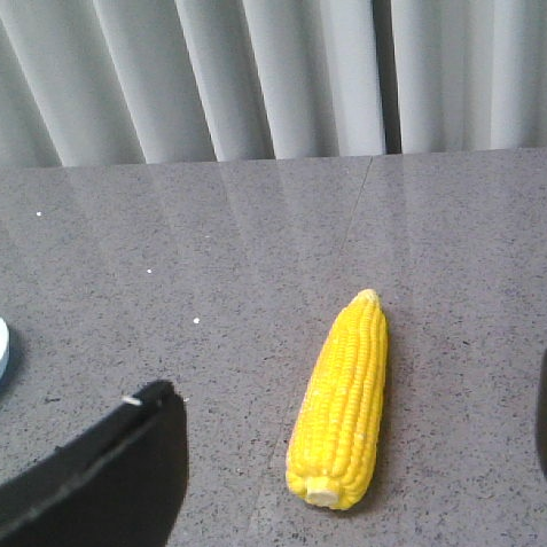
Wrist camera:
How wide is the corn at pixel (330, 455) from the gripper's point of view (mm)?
About 47 mm
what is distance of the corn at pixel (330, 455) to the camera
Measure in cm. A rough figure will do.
About 31 cm
